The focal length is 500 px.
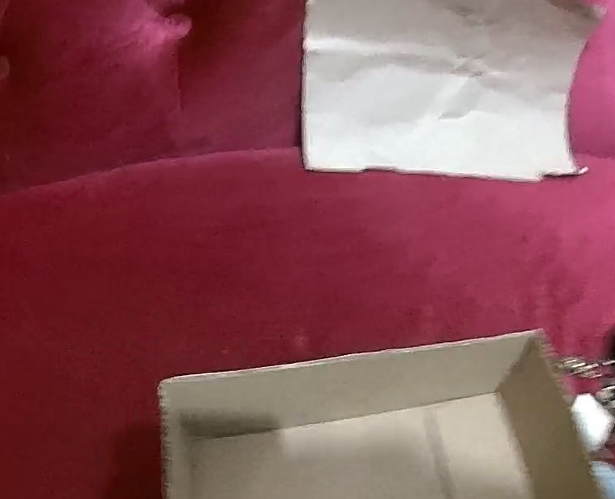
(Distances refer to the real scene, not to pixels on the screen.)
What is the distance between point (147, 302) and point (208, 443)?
0.405 feet

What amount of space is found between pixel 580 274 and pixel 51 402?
429mm

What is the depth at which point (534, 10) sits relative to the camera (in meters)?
0.42

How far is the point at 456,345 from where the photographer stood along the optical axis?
0.25m

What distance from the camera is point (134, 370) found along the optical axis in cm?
30.5

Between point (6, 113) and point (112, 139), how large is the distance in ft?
0.39

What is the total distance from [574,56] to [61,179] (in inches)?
22.46

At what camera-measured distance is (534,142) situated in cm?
50.0

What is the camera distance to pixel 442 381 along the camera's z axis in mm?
275

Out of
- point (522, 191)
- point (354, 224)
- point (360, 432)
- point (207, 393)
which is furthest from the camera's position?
point (522, 191)

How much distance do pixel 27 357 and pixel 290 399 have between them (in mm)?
197

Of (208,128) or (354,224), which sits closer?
(354,224)

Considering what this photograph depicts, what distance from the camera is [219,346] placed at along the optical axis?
32.2cm

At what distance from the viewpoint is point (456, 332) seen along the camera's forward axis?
339 millimetres

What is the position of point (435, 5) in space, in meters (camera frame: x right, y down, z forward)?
(0.126, -0.236, 0.422)

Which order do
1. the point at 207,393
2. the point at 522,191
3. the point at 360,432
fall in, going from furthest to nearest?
the point at 522,191 > the point at 360,432 > the point at 207,393

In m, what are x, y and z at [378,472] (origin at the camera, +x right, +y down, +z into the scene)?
(0.044, 0.125, 0.263)

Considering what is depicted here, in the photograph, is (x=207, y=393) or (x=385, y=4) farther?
(x=385, y=4)

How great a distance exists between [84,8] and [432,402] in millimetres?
440

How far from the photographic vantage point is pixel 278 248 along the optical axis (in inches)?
15.28

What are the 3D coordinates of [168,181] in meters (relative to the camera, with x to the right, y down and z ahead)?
(-0.126, -0.067, 0.452)

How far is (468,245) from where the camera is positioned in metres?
0.40

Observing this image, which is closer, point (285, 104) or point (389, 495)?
point (389, 495)
